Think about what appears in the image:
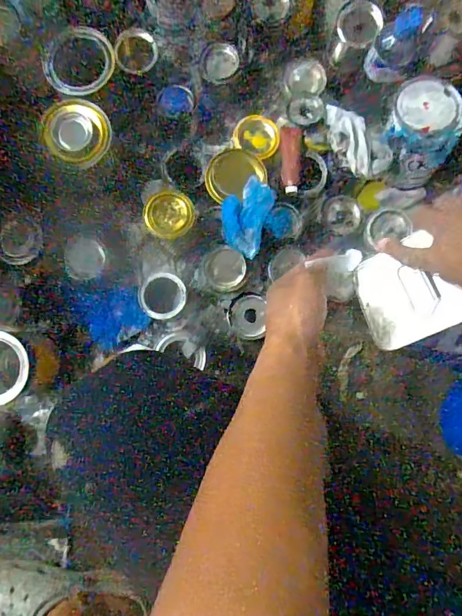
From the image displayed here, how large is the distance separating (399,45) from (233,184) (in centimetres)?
31.1

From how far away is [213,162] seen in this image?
680 millimetres

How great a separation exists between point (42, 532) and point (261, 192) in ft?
2.124

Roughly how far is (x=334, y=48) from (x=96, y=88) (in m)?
0.375

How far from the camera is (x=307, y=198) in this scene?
699 millimetres

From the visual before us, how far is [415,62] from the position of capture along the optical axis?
0.633m

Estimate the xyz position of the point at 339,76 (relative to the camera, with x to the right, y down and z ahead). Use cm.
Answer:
(17.1, -36.6, 68.3)

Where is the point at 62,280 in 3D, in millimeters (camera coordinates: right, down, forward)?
(-268, -43, 690)

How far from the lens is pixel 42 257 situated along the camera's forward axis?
660 mm

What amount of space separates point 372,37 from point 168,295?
19.61 inches

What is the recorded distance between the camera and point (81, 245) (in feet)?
2.263

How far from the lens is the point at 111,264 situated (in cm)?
71.4

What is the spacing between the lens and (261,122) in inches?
28.16

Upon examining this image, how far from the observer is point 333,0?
0.659m

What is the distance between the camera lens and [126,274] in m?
0.730

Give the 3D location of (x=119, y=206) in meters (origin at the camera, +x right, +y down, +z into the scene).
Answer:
(-0.181, -0.165, 0.701)

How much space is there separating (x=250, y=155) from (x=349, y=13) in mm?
253

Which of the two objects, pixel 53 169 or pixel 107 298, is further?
pixel 107 298

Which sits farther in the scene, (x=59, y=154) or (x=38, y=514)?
(x=38, y=514)

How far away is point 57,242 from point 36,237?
32 mm
